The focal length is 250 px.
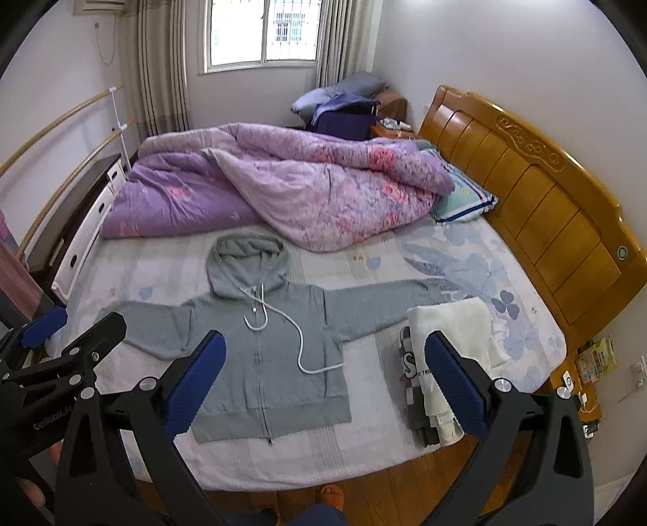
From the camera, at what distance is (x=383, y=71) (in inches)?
87.56

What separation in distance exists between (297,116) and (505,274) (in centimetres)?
301.2

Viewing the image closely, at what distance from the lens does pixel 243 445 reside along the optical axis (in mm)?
479

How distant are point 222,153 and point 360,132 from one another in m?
1.531

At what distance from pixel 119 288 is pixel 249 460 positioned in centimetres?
75.5

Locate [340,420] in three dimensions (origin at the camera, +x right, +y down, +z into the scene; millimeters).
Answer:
(49, 396, 544)

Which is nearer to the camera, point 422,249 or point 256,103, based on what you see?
point 422,249

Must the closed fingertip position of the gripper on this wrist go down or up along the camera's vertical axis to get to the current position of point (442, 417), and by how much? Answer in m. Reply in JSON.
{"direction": "down", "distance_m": 0.331}

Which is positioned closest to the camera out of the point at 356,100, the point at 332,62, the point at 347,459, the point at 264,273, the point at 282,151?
the point at 347,459

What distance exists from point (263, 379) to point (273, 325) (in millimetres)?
168

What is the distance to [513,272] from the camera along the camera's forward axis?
0.917 meters

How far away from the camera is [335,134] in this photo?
2.054 metres

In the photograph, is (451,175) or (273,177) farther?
(451,175)

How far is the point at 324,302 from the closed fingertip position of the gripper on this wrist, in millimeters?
662

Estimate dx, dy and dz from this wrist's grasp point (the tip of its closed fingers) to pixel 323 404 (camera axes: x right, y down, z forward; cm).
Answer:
(0.4, 32.4, 44.1)

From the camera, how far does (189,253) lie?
0.867 m

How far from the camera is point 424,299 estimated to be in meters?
0.815

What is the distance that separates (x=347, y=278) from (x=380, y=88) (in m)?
2.321

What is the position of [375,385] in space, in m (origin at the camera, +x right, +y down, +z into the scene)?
(0.148, 0.329, 0.612)

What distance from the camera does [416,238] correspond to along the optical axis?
3.363ft

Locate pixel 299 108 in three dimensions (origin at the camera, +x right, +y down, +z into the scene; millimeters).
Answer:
(-232, -1641, 2229)

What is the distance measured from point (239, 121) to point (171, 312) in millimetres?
2928

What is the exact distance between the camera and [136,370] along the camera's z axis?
0.547 meters

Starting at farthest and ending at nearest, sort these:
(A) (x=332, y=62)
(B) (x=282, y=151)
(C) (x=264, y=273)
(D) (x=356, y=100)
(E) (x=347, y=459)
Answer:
1. (A) (x=332, y=62)
2. (D) (x=356, y=100)
3. (B) (x=282, y=151)
4. (C) (x=264, y=273)
5. (E) (x=347, y=459)

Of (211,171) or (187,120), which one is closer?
(211,171)

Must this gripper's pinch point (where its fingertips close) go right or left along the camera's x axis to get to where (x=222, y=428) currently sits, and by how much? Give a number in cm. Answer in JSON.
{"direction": "left", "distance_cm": 25.2}

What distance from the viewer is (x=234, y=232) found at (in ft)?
3.079
